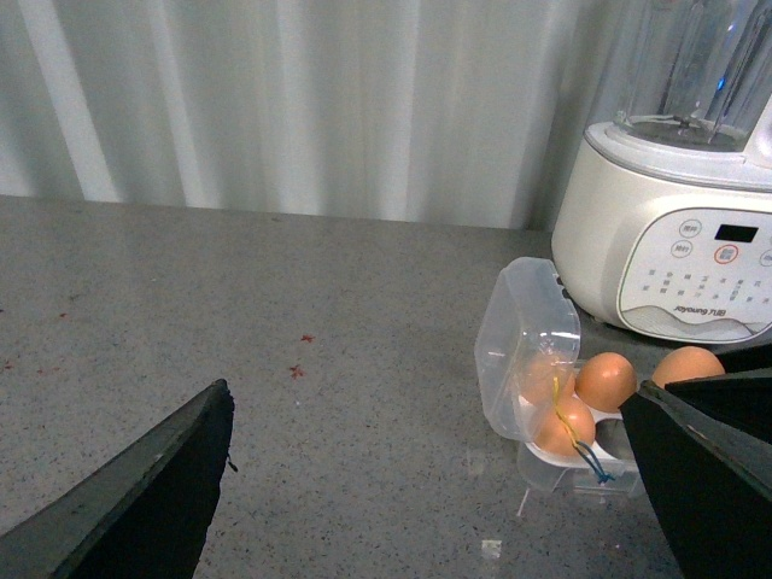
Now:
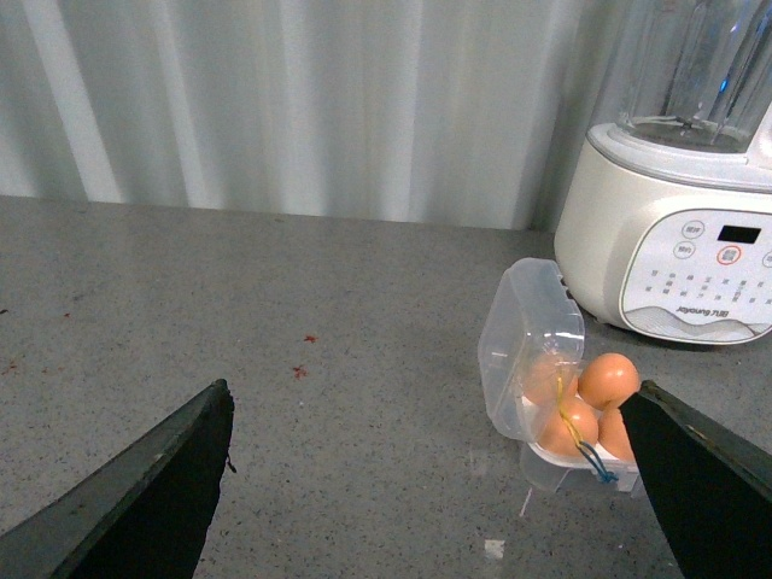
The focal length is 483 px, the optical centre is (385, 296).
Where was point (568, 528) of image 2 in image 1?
[565, 528]
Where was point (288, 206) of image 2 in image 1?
[286, 206]
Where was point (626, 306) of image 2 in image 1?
[624, 306]
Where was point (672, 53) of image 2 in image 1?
[669, 52]
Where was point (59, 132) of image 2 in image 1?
[55, 131]
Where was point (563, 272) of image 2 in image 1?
[560, 271]
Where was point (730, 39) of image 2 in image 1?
[727, 38]
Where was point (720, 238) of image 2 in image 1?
[718, 237]
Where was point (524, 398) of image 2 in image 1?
[520, 398]
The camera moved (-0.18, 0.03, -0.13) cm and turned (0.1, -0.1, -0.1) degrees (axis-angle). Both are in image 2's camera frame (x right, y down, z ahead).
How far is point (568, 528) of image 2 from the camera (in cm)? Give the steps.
In image 1: (565, 528)
Lens distortion: small
With the camera's turn undone = (565, 528) rotated by (-0.1, 0.1, 0.1) degrees = (566, 530)
Parallax in x = 566 - 568 = -2 px, too small to triangulate
Depth by eye ≈ 30.4 cm
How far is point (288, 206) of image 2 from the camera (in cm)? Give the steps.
In image 1: (286, 206)
Lens distortion: small
With the camera's turn undone = (286, 206) rotated by (-0.1, 0.1, 0.1) degrees = (287, 207)
Parallax in x = 287 - 288 = -1 px, too small to triangulate
Depth by eye ≈ 72.1 cm
